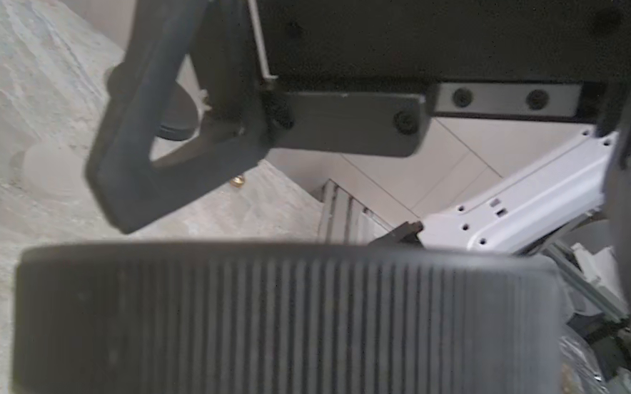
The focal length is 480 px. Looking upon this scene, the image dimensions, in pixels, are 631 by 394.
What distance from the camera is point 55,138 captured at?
452 mm

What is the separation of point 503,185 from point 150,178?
0.381 meters

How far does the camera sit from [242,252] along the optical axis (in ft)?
0.164

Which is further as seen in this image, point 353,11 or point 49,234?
point 49,234

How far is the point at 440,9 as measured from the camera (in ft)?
0.465

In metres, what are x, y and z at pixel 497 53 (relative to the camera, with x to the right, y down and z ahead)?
(0.048, -0.034, 0.141)

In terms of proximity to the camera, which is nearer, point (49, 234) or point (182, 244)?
point (182, 244)

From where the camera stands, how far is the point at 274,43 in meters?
0.169

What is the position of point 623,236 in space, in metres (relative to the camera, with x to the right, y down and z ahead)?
(0.051, 0.007, 0.085)

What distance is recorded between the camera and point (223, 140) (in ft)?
0.500

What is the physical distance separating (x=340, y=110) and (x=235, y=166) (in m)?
0.039

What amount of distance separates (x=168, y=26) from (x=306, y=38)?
5.5 centimetres

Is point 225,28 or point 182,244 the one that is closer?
point 182,244

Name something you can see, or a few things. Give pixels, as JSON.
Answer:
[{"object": "black lid", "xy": [282, 346]}]

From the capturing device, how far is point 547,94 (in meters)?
0.143

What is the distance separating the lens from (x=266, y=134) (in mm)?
176

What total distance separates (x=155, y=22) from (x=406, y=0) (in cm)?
6.9

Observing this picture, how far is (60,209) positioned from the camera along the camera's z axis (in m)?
0.400
